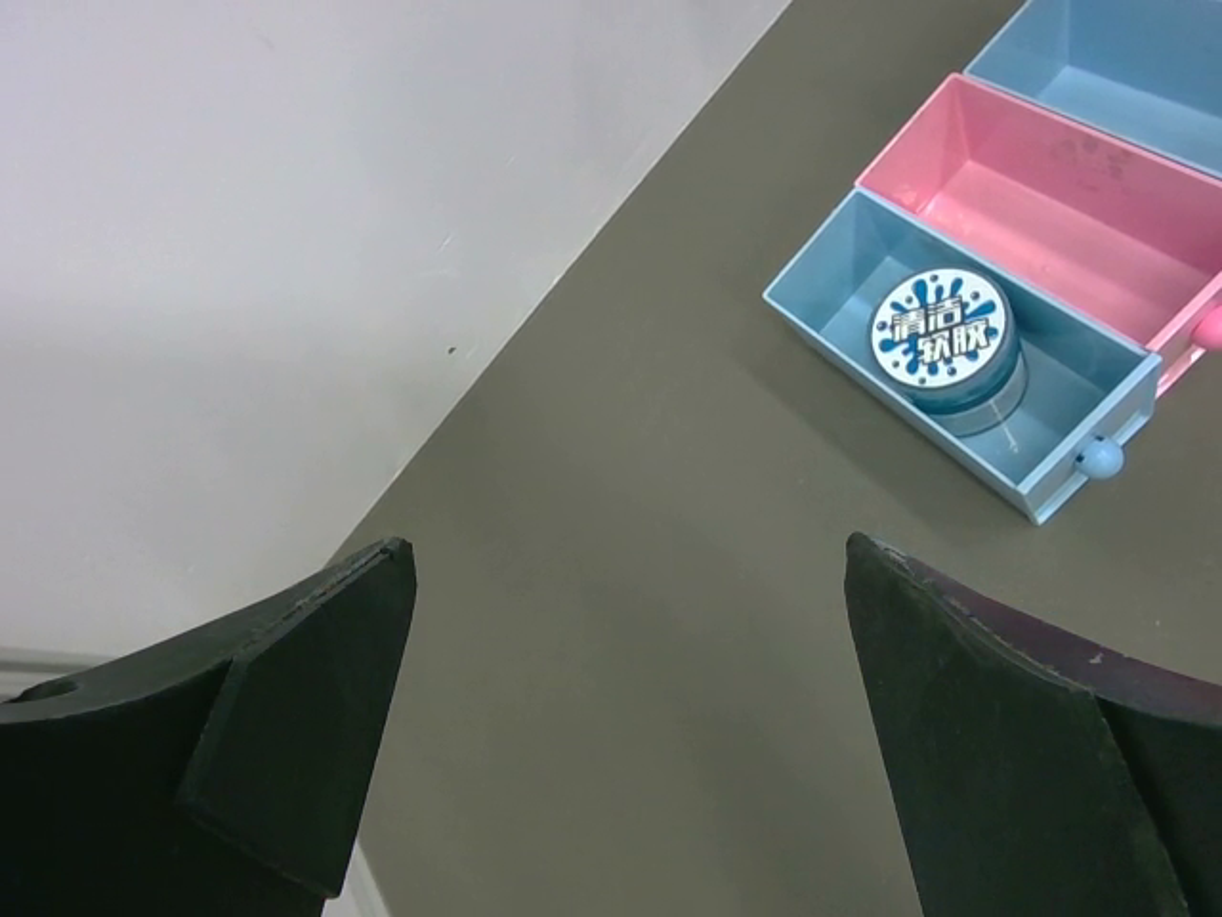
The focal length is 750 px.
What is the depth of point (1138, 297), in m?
0.37
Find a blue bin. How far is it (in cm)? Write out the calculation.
Pixel: (1093, 383)
Endpoints: (823, 224), (1116, 456)
Size in pixels = √((1116 − 823)² + (456 − 224)²) = 374 px
True size ≈ 17.7 cm
Depth = focal length × true size ÷ size in pixels = 750 × 17.7 ÷ 374 = 35.5 cm
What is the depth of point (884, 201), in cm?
37.4
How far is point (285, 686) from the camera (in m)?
0.10
